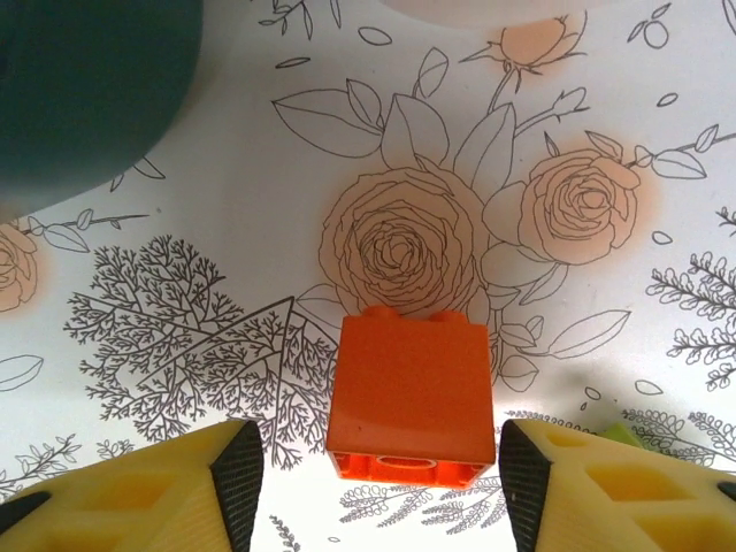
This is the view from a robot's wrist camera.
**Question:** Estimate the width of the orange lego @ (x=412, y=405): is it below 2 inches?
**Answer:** yes

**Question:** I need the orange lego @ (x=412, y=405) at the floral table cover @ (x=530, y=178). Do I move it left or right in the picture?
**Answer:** right

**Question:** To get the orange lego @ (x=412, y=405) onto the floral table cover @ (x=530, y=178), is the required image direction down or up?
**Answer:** up

